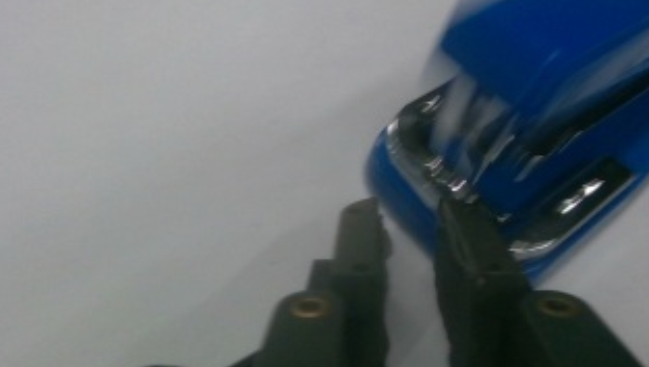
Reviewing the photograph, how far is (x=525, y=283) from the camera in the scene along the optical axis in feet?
0.223

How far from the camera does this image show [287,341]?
63mm

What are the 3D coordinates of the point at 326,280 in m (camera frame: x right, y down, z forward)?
(0.001, 0.018, 0.081)

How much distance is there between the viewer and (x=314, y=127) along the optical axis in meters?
0.142

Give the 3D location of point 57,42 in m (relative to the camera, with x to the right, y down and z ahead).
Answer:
(-0.093, -0.049, 0.168)

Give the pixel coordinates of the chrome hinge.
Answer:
(444, 158)

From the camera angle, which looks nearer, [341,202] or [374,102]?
[341,202]

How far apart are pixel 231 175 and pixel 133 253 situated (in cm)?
3.3

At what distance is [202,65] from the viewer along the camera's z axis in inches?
6.28

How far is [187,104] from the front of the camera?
5.87 inches

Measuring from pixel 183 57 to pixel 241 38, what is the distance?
21mm

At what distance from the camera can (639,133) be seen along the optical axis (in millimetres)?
121

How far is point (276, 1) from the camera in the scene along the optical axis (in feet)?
0.589

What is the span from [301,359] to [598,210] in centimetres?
8.9

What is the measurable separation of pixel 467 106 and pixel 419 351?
0.056 meters

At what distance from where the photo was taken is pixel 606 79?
0.314ft

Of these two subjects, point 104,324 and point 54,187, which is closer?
point 104,324
